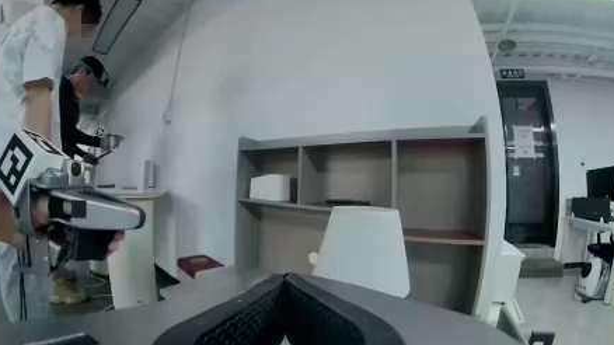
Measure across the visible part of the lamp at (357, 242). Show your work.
Real size ≈ 17.6 cm
Opposite edges: (324, 234), (406, 255)
Size in pixels = sqrt((406 - 324)^2 + (255 - 234)^2) = 85 px
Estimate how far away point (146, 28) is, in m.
2.122
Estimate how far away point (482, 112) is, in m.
0.568
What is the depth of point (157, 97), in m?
1.854
